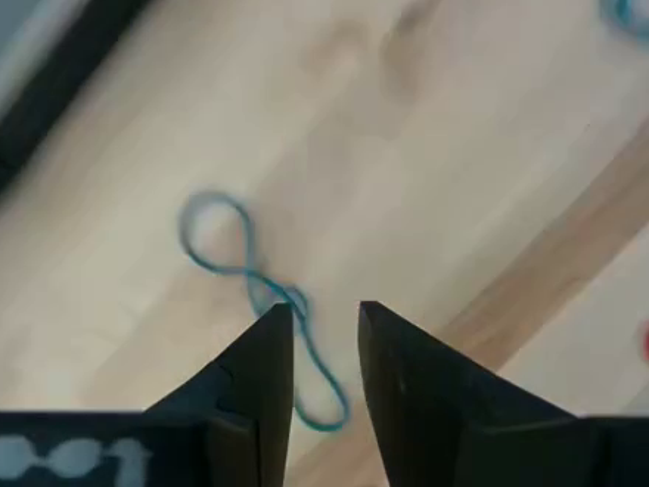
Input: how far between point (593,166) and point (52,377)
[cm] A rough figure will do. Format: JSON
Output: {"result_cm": 27}
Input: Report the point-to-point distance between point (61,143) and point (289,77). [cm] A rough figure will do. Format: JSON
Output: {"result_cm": 12}
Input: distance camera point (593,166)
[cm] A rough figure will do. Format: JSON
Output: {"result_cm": 20}
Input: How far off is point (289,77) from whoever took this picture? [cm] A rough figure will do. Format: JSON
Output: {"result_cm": 21}
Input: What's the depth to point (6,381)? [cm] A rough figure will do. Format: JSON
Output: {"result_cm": 23}
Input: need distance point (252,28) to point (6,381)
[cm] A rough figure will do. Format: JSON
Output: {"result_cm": 22}
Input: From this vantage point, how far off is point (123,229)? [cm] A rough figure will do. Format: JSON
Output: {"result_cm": 22}
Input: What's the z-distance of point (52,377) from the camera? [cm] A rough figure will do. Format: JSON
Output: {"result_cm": 23}
